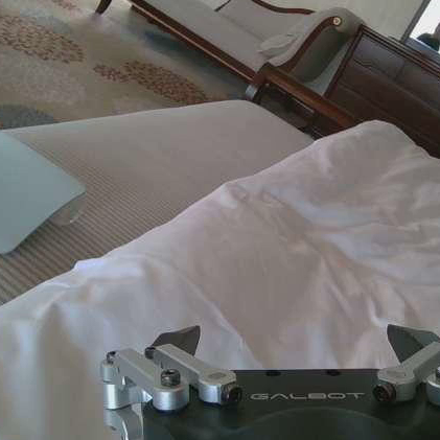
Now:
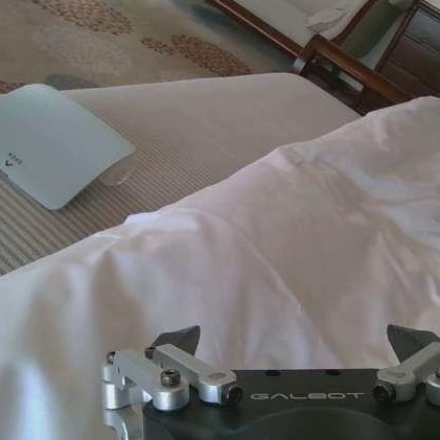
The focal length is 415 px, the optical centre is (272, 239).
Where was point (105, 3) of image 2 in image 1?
[54, 31]
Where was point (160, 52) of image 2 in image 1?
[113, 80]
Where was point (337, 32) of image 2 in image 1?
[287, 58]
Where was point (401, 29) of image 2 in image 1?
[349, 54]
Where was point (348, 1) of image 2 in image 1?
[298, 27]
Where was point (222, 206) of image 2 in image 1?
[166, 250]
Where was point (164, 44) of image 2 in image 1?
[117, 71]
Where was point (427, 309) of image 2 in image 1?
[367, 330]
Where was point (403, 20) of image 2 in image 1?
[350, 46]
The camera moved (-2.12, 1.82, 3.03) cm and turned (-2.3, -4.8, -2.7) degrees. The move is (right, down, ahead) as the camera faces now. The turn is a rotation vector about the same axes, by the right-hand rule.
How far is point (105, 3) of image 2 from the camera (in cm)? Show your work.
Match in image 1: (54, 31)
Lens distortion: small
With the camera's turn undone = (54, 31) rotated by (2.3, 4.8, 2.7) degrees = (103, 9)
Shift in y = 9 - 3 = 6 px, too small to triangulate
Depth by eye ≈ 237.8 cm
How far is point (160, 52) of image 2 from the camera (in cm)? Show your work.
Match in image 1: (113, 80)
Lens distortion: small
With the camera's turn undone = (113, 80) rotated by (2.3, 4.8, 2.7) degrees = (157, 59)
Shift in y = 59 - 52 = 7 px, too small to triangulate
Depth by eye ≈ 222.0 cm
